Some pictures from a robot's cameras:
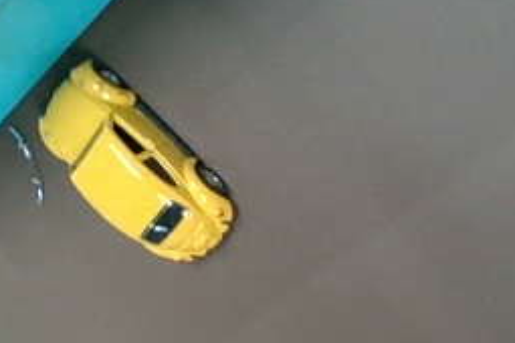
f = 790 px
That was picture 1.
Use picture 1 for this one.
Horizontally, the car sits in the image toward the left.
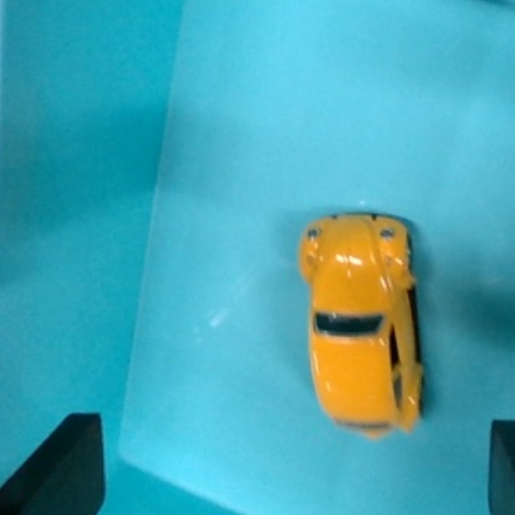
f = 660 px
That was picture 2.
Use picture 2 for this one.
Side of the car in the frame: right.
